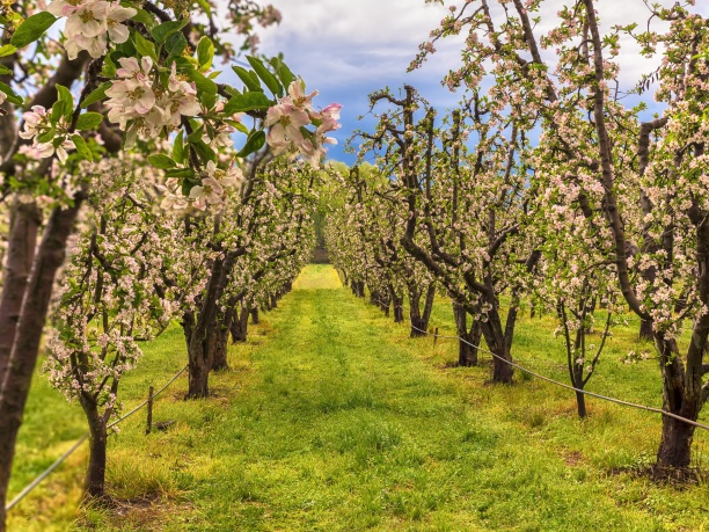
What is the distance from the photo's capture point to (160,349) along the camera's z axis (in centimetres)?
1773

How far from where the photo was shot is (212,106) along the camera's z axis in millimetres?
1572

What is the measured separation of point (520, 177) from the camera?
13.2 meters

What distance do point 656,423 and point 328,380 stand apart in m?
6.86

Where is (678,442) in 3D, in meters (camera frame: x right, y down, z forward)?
(4.21, 2.29, 8.05)

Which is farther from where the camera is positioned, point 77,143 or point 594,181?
point 594,181

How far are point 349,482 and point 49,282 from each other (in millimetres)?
7173

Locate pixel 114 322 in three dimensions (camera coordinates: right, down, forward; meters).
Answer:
(-2.92, 0.69, 7.03)

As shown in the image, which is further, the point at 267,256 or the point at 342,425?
the point at 267,256

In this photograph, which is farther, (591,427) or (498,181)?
(498,181)

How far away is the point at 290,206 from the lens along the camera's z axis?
15473 millimetres

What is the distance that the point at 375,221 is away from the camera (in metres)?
20.3

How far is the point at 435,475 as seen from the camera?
324 inches

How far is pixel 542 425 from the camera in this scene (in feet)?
34.5

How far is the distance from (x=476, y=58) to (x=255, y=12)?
28.5 feet

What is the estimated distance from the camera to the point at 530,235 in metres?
14.5

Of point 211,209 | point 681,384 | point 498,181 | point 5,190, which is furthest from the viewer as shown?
point 498,181

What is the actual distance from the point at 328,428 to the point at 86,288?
5755 millimetres

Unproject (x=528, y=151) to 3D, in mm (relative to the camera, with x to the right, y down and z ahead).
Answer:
(3799, -2517, 13121)

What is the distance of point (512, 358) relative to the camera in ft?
52.4

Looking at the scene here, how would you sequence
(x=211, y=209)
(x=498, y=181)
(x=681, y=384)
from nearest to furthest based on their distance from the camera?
1. (x=211, y=209)
2. (x=681, y=384)
3. (x=498, y=181)

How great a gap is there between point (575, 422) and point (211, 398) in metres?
7.07

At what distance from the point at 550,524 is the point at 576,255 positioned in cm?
388
